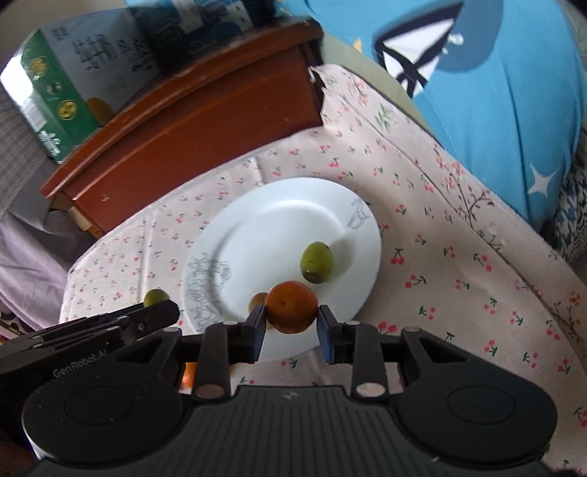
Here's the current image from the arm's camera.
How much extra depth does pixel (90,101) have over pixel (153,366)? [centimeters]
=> 19.3 centimetres
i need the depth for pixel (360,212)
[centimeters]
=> 25.0 centimetres
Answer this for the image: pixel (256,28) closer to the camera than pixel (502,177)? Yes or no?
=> No
